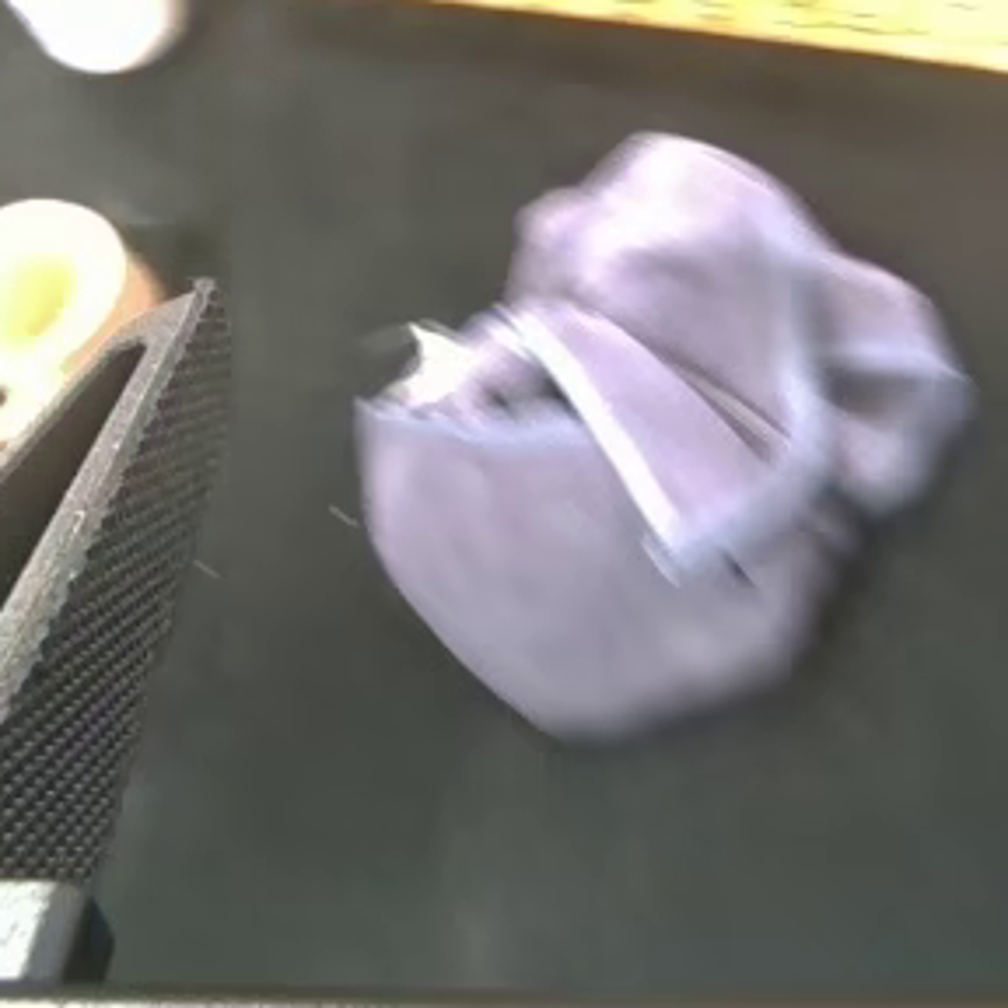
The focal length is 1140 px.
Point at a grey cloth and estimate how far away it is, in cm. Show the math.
Pixel: (642, 446)
Endpoints: (467, 663), (827, 239)
Apparent size = sqrt((827 - 467)**2 + (663 - 239)**2) = 556 px
True size ~ 13.7 cm
Depth = focal length * true size / apparent size = 1140 * 13.7 / 556 = 28.1 cm
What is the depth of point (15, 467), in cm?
10.0
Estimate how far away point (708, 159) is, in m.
0.276
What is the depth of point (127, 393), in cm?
10.9
